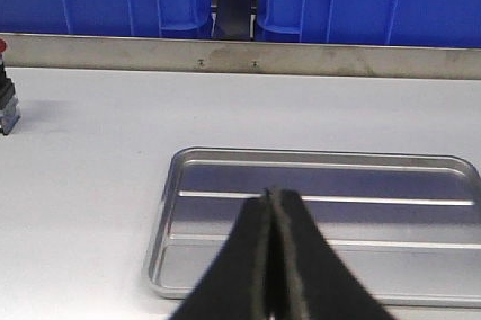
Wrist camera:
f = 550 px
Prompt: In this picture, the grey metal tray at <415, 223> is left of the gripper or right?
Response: For the grey metal tray at <415, 223>, it's right.

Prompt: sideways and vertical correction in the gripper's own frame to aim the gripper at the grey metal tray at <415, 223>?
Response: Move 10.2 cm right and 15.6 cm down.

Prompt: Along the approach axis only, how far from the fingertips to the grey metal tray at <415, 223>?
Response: 23.2 cm ahead.

